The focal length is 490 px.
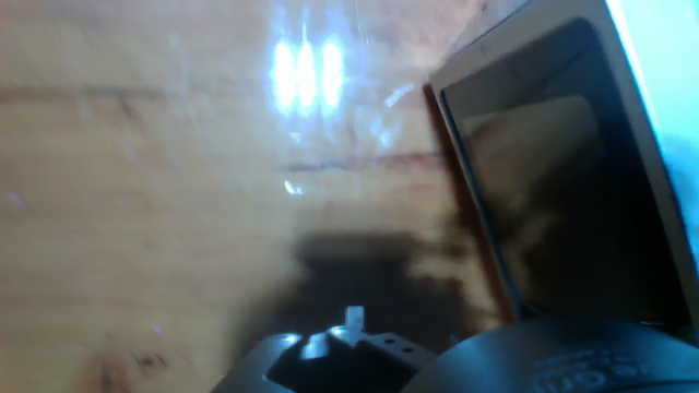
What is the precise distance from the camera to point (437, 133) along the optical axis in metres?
0.420

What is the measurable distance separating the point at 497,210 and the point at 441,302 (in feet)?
0.355

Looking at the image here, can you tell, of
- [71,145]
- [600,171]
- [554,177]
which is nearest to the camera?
[600,171]

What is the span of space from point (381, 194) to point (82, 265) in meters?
0.254

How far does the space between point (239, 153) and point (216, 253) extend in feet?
0.285

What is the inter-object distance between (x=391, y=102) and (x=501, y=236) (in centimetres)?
14.2

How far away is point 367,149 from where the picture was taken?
417 millimetres

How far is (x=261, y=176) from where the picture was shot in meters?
0.413

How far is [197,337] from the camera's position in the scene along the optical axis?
42.3 cm

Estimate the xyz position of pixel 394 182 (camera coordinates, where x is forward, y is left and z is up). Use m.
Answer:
(0.422, -0.033, 0.013)

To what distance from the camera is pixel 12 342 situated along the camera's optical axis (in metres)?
0.408

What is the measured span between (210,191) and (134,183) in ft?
0.197

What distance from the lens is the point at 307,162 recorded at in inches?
16.32

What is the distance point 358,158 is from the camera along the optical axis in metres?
0.417

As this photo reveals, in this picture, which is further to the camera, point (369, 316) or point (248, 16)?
point (369, 316)

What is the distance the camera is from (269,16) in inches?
15.85

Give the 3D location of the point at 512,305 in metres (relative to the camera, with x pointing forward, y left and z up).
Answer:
(0.429, -0.135, -0.092)

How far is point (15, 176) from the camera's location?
397 mm

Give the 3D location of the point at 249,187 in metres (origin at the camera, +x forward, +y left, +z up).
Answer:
(0.413, 0.089, 0.009)

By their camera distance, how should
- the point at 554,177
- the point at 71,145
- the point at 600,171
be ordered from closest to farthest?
1. the point at 600,171
2. the point at 554,177
3. the point at 71,145

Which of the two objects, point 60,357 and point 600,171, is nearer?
point 600,171

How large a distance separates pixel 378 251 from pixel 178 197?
17.4cm

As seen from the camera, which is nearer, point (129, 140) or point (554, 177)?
point (554, 177)
